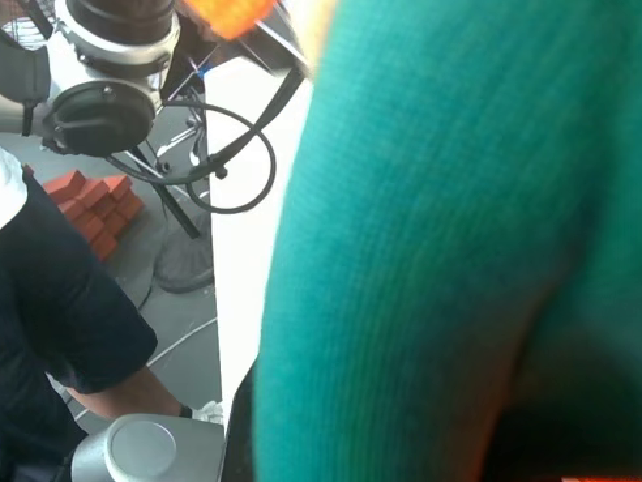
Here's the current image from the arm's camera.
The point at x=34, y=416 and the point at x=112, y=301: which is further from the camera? The point at x=112, y=301
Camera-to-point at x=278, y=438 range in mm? 61 millimeters
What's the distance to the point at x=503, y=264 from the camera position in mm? 61 millimeters
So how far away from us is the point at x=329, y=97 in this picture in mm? 60 millimeters
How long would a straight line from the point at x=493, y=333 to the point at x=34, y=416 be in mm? 853 millimeters
